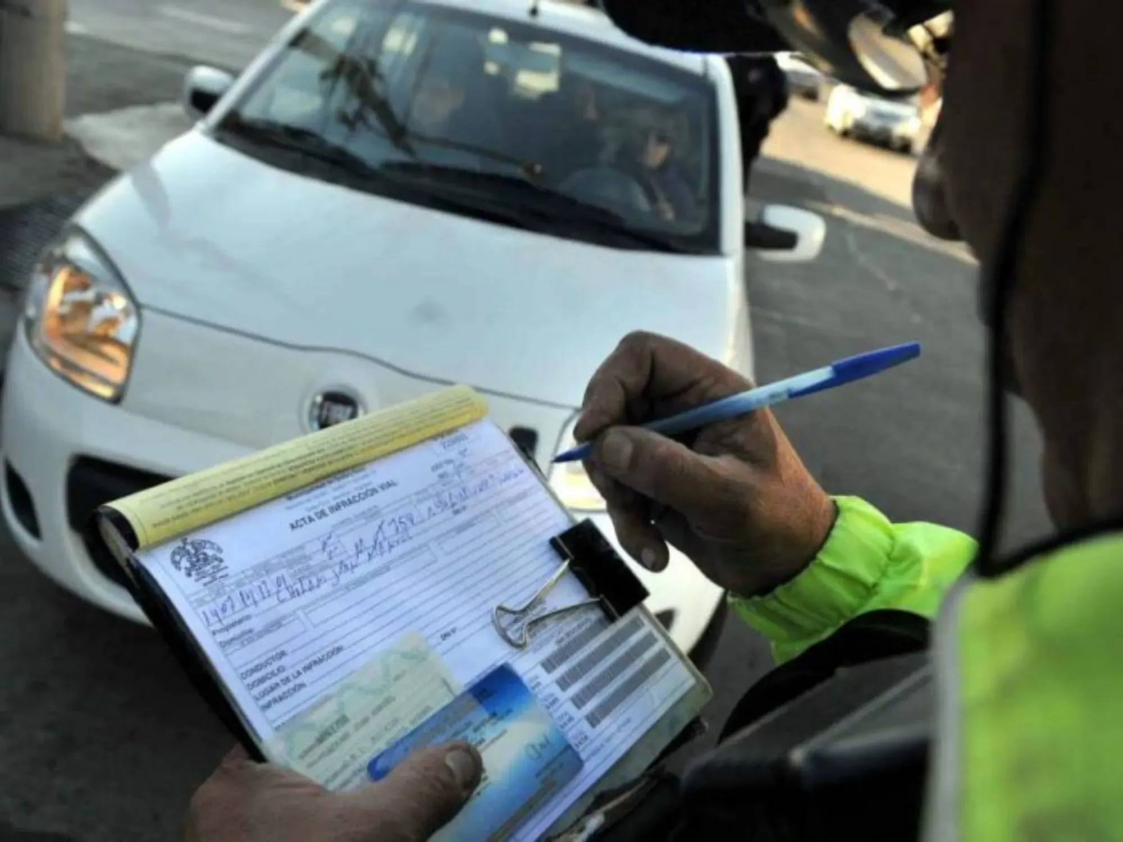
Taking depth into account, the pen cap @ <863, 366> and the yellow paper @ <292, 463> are 8.9 inches apart.
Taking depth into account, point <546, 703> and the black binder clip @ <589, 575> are 2.6 inches apart.
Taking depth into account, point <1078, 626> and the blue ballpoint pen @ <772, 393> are 12.1 inches apart.
